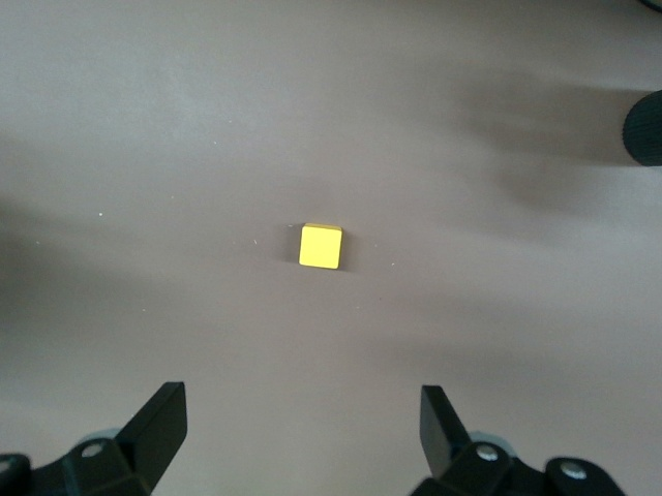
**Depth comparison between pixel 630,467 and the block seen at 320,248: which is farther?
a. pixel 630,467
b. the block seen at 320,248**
a. pixel 630,467

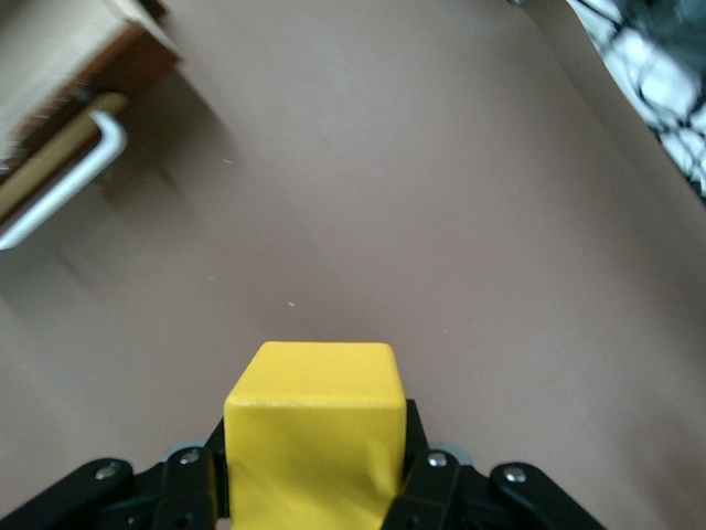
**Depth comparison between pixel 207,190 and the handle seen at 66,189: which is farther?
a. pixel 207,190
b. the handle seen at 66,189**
a. pixel 207,190

